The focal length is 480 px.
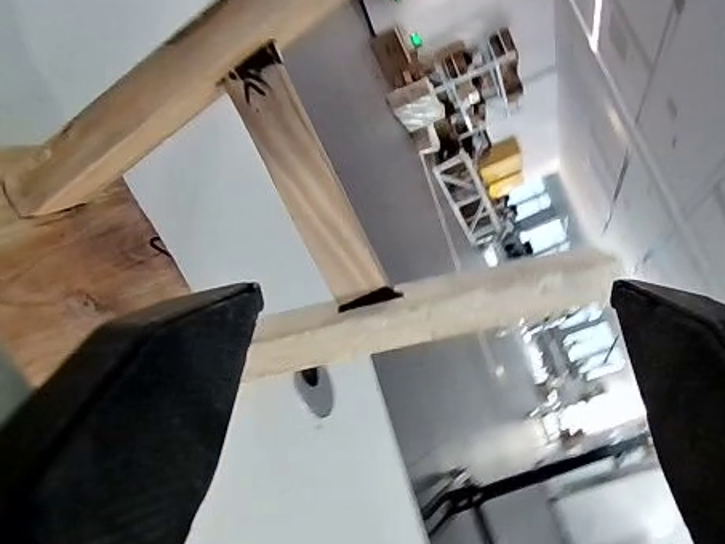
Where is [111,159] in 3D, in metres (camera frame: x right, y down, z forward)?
(-0.092, -0.042, 0.190)

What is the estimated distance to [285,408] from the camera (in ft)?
1.120

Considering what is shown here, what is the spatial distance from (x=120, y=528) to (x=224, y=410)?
1.13 inches

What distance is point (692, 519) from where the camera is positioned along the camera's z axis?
2.64 inches

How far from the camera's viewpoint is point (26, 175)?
20.5cm

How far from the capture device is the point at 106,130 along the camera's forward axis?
18.3 cm

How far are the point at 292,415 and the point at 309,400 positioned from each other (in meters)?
0.028

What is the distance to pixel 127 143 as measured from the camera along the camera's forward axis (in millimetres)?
185

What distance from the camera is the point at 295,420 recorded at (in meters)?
0.345

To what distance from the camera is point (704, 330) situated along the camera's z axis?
6.3 cm

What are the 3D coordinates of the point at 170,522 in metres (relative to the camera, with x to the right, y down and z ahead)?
(-0.026, 0.035, 0.072)

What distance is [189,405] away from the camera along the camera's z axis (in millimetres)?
76

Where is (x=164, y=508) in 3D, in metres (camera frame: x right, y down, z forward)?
(-0.027, 0.032, 0.070)

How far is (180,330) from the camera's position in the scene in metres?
0.076
